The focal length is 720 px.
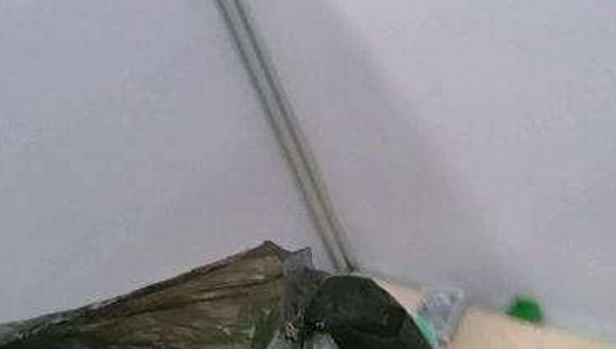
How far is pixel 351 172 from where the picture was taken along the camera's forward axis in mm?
1061

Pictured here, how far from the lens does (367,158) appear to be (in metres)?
1.020

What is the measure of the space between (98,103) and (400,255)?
0.500 meters

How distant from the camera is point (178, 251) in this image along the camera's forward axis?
0.992 m

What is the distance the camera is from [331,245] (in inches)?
46.71

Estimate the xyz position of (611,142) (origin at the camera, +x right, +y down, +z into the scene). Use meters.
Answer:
(0.314, -0.033, 0.738)

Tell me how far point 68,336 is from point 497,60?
25.76 inches

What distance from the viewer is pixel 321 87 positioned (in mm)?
995

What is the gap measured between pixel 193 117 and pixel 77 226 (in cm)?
21.5

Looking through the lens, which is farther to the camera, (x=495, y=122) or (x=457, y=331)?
(x=457, y=331)

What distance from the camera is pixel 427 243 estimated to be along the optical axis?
1.041 meters

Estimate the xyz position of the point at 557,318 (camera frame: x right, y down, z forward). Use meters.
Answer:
(0.336, 0.193, 0.945)

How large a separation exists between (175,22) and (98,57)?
0.117 metres

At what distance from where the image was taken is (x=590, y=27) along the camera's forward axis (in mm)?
685

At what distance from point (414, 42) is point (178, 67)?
314mm

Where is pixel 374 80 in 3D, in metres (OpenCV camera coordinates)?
(0.084, -0.116, 0.918)

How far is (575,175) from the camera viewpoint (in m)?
0.792

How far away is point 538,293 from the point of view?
0.947m

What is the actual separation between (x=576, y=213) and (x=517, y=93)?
16.0cm
